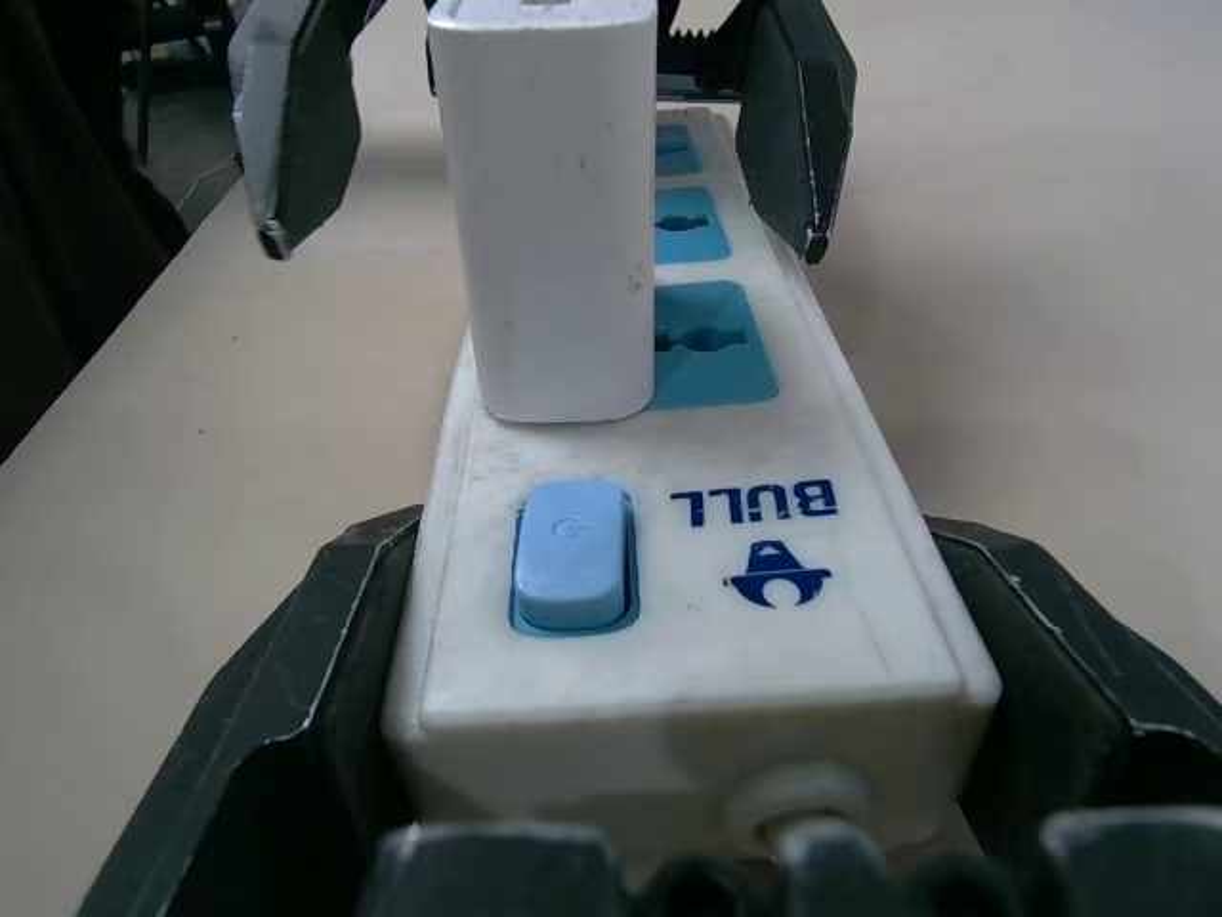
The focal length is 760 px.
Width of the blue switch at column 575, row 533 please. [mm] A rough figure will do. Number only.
11

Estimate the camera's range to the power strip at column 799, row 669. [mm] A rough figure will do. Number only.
66

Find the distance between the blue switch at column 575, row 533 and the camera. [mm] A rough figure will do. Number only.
74

